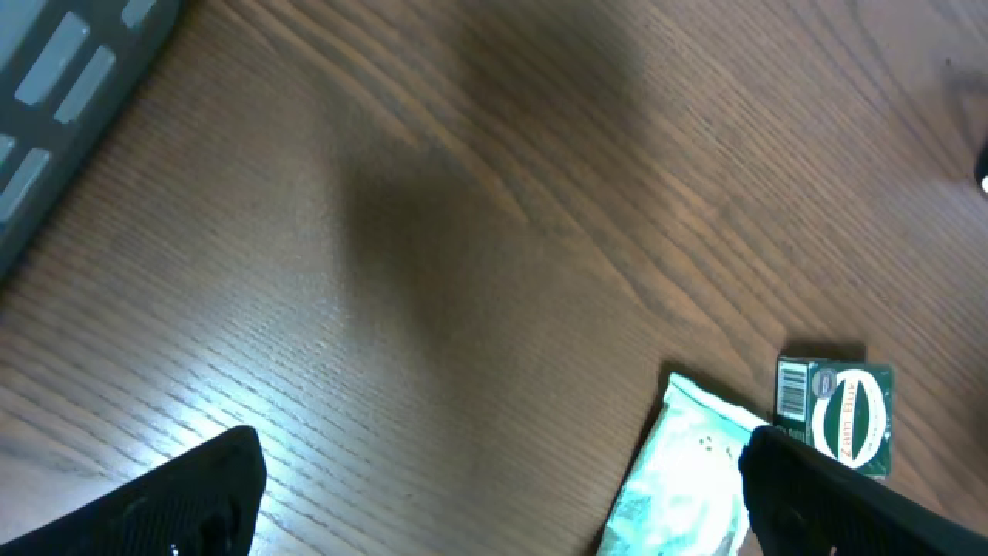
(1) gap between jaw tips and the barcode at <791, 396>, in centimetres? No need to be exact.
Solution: 25 centimetres
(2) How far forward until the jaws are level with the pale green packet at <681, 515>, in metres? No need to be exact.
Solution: 0.09 metres
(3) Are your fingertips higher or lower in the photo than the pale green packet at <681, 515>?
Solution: higher
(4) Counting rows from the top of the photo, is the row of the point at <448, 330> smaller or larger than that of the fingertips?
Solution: smaller
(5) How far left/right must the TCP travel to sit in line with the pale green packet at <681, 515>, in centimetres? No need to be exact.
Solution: right: 9 centimetres
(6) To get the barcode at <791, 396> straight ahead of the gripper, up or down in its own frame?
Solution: down
